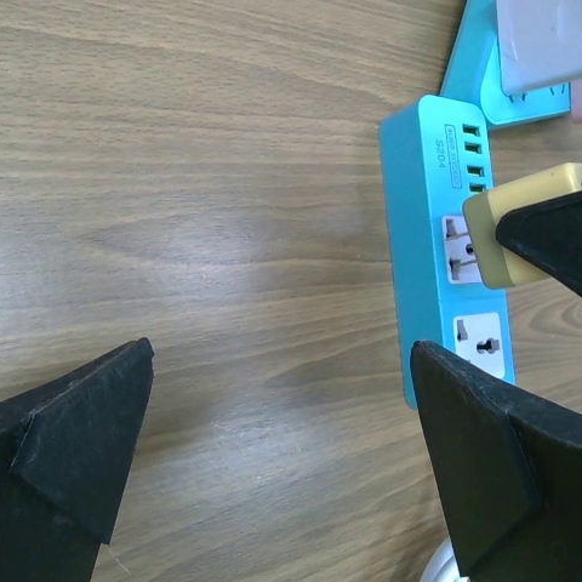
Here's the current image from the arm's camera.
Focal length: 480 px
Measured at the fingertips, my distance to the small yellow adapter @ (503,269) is 103 millimeters.
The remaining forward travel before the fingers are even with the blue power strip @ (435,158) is 117 millimeters.
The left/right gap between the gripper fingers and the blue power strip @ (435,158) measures 72 millimeters right.
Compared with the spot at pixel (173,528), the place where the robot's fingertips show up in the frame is higher.
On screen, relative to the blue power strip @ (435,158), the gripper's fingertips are lower.
